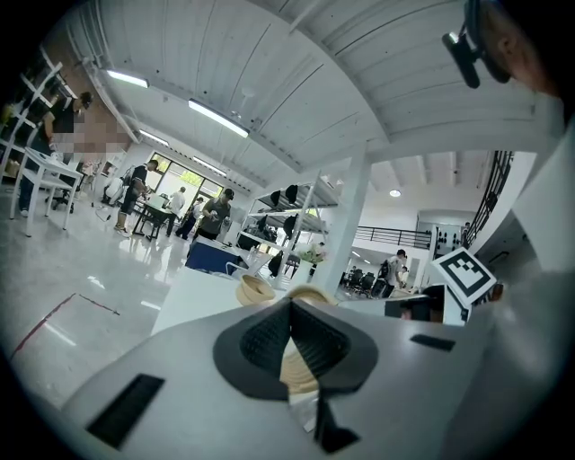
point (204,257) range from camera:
164 centimeters
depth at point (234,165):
380 centimeters
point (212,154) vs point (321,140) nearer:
Point (321,140)
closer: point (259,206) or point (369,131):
Point (369,131)
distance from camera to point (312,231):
209 centimeters
